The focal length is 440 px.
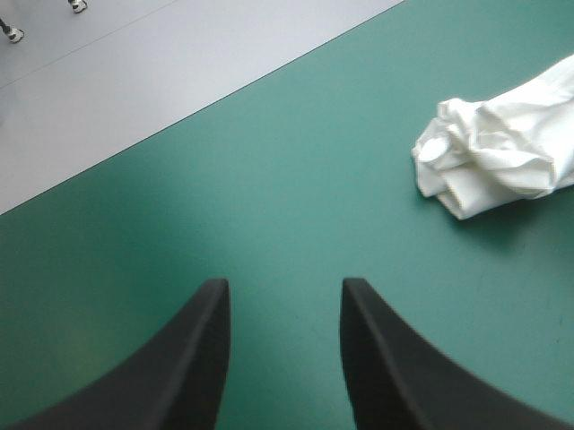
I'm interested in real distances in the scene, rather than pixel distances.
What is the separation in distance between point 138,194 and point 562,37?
2.154 feet

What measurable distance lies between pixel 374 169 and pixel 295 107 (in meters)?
0.168

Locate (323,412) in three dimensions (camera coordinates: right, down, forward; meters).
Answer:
(0.039, 0.215, 0.436)

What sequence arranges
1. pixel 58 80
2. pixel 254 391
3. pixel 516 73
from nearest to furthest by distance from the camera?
pixel 254 391
pixel 516 73
pixel 58 80

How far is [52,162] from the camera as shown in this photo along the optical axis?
5.756 feet

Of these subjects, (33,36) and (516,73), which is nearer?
(516,73)

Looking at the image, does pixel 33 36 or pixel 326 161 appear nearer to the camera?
pixel 326 161

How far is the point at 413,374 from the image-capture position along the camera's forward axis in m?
0.073

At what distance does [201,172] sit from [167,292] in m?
0.181

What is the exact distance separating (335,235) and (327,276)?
0.179 feet

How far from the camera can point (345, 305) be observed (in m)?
0.110

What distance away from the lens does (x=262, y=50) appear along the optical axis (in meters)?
1.904

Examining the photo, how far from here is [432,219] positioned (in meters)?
0.532

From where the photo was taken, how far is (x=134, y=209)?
61.9 cm

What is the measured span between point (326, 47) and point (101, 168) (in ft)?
1.336

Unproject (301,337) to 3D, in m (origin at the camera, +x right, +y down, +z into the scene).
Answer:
(0.020, 0.156, 0.481)

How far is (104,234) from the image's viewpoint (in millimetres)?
602

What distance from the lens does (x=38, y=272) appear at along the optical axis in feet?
1.920

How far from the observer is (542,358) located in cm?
43.1

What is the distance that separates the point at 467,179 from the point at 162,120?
1470 mm

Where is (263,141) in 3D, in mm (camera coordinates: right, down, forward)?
(-30, -76, 648)

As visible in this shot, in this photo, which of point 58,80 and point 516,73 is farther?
point 58,80

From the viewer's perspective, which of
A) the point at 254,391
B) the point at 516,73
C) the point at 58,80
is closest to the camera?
the point at 254,391
